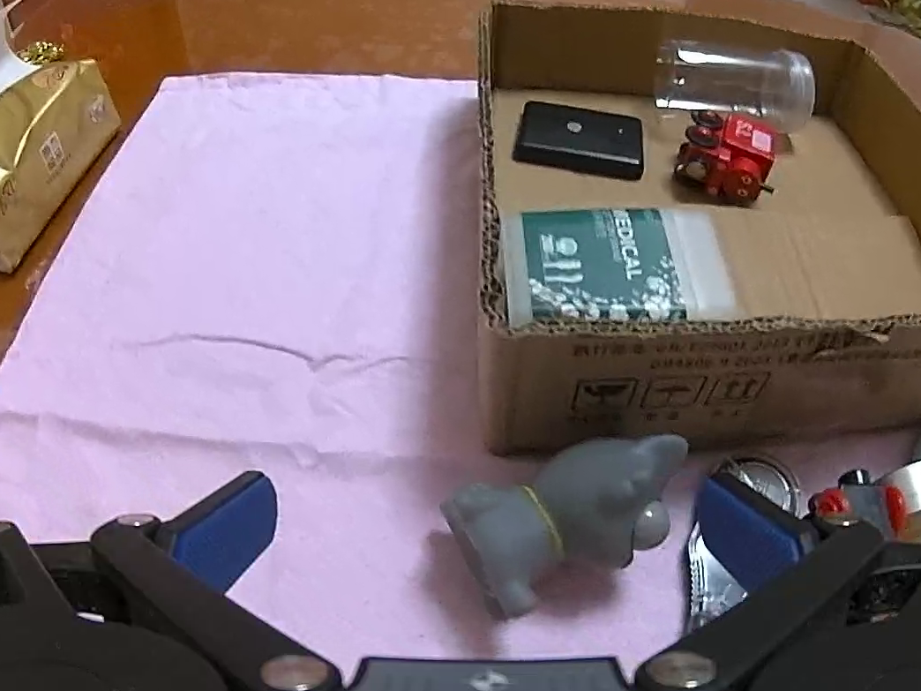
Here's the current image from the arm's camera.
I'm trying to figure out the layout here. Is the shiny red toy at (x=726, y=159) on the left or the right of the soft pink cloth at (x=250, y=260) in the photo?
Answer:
right
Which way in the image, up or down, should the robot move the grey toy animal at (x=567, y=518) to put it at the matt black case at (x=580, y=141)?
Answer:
up
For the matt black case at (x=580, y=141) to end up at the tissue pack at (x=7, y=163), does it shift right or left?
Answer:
left
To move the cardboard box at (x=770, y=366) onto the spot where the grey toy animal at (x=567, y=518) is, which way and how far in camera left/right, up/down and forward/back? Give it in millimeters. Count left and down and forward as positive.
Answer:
+70, +43, -16
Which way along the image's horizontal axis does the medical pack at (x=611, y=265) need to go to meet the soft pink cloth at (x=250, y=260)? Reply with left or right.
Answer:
left
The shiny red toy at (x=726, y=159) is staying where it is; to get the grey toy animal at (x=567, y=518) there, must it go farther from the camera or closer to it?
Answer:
farther
